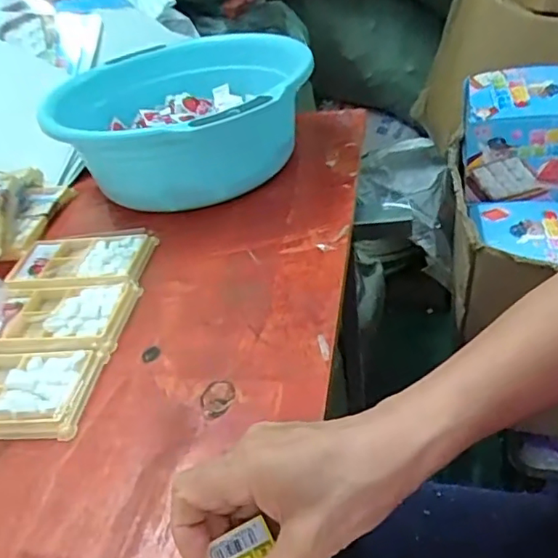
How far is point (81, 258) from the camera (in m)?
0.54
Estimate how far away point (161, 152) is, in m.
0.60
